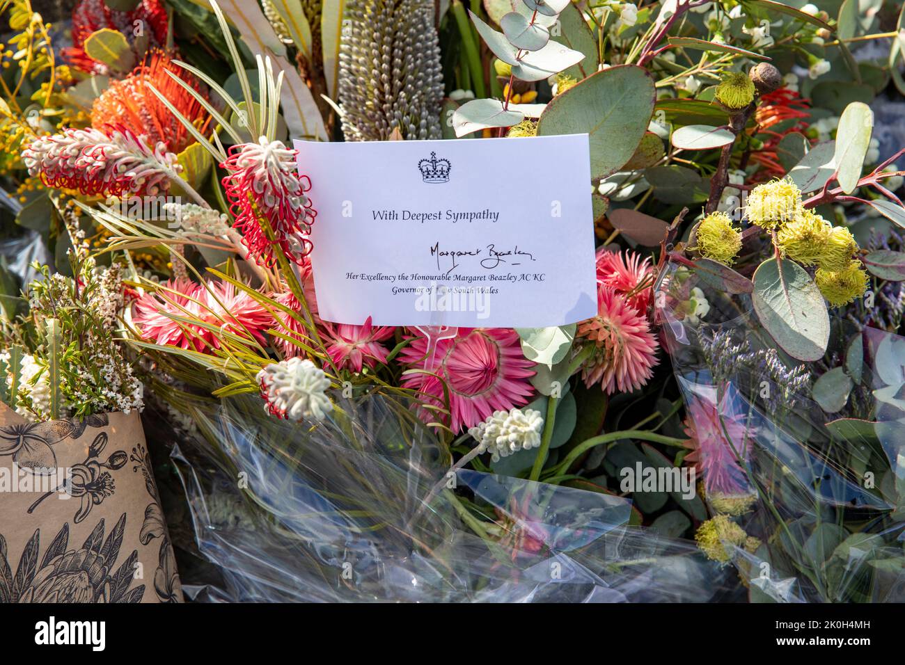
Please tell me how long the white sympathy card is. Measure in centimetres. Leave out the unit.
14.1
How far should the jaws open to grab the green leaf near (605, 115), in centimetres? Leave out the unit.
6.2
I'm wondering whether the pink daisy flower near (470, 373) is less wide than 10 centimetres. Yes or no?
yes
